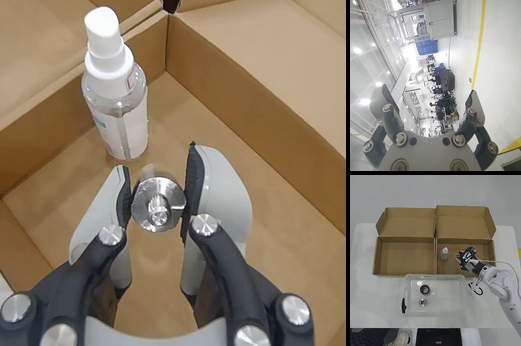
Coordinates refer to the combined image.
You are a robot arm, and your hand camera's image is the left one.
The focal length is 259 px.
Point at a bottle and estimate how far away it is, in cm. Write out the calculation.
Position in the image: (112, 91)
Edge pixels: (83, 97), (143, 71)
Size in pixels = √((143 − 83)² + (97 − 71)²) = 65 px
Real size ≈ 3.9 cm
Depth = focal length × real size / size in pixels = 259 × 3.9 / 65 = 15.5 cm
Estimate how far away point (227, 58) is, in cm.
20.2
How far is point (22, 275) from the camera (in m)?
0.165
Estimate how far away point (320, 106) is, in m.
0.199
